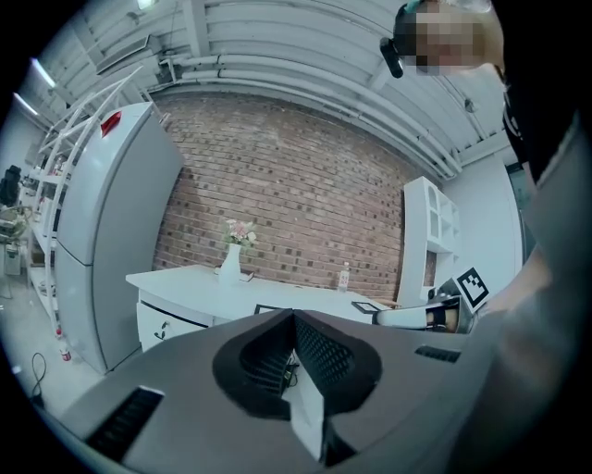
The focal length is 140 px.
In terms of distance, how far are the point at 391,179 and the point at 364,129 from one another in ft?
2.38

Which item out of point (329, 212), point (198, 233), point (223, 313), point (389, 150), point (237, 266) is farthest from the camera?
point (389, 150)

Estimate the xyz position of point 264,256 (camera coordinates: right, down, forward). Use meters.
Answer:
(-0.233, 0.160, 0.987)

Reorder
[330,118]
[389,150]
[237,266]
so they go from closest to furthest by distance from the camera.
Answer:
1. [237,266]
2. [330,118]
3. [389,150]

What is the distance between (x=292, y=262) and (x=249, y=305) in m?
0.58

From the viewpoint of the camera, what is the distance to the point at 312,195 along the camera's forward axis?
1120 mm

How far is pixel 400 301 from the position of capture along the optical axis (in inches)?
42.61

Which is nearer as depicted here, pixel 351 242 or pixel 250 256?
pixel 250 256

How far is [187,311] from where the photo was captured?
36.7 centimetres

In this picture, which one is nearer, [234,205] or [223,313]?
[223,313]

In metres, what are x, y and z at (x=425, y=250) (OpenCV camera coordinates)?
(1.135, 0.137, 0.969)

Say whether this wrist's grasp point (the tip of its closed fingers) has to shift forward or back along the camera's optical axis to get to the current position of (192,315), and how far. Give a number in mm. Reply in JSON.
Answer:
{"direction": "forward", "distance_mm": 260}

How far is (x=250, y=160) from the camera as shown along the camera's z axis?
1048 mm

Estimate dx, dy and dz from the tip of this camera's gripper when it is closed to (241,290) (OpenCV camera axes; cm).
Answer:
(-26.4, 20.8, 49.8)

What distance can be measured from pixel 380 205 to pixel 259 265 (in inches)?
49.64

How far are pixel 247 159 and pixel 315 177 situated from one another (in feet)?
1.96

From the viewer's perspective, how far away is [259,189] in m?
1.04

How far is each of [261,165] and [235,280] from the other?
2.976ft

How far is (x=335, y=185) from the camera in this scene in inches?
46.41

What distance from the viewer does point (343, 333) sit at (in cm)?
6.8

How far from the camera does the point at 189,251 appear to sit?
0.88 metres

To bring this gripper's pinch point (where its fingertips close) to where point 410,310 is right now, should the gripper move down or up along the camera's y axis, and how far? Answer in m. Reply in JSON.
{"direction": "down", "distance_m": 0.056}

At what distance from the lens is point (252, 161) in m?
1.05

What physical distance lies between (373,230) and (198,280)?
1.37 metres

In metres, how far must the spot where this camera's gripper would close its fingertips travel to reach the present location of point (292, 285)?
0.90

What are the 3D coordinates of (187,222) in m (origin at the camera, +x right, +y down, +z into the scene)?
(-0.822, -0.092, 0.895)

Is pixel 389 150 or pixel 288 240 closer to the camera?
pixel 288 240
